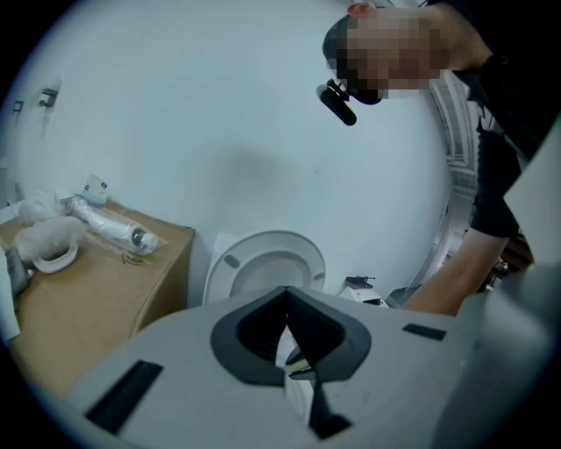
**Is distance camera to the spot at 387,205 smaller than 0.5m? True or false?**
False.

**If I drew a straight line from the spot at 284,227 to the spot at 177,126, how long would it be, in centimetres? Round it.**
57cm.

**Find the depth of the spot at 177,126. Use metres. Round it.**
0.32m.

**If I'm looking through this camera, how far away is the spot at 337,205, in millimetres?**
623mm.

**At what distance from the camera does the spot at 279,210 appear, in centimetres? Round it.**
54cm.

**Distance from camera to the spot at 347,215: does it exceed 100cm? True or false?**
False.

